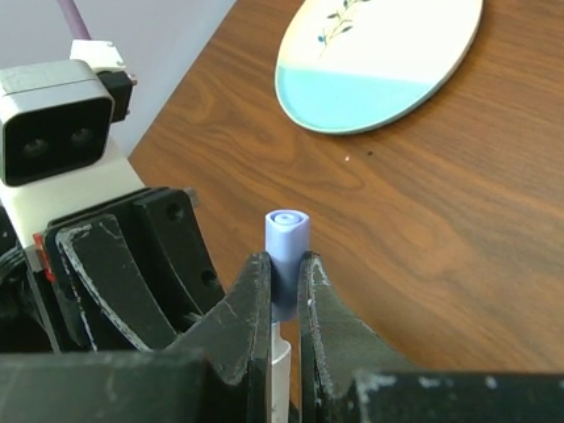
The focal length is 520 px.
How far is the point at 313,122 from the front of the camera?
46.7 centimetres

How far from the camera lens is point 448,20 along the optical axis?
1.371ft

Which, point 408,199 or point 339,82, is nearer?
point 408,199

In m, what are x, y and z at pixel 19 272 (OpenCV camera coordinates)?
(-0.132, 0.031, 0.262)

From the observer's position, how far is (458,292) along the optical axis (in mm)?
342

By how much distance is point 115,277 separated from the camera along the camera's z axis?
0.644 feet

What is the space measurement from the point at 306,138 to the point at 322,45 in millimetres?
99

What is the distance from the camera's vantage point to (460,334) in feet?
1.08

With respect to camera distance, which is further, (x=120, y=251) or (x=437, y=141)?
(x=437, y=141)

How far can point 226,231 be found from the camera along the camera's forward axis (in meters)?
0.50

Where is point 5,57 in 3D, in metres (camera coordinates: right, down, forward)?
(-0.307, -0.172, 0.573)

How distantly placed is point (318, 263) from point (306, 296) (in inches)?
1.06

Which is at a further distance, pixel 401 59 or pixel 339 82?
pixel 339 82

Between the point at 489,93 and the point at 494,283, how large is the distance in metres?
0.14

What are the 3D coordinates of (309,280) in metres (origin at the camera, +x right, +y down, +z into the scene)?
(0.006, 0.016, 0.118)

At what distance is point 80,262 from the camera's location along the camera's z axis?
0.628ft

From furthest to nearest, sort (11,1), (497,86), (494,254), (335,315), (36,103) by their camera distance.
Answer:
1. (11,1)
2. (497,86)
3. (494,254)
4. (36,103)
5. (335,315)

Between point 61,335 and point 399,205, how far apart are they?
0.856 ft

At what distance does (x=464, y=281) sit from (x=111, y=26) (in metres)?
0.51

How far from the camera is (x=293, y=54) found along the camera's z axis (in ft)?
1.71

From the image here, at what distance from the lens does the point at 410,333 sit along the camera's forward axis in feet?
1.15

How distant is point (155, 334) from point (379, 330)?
211 mm

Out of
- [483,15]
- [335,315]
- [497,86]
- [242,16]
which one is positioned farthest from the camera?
[242,16]
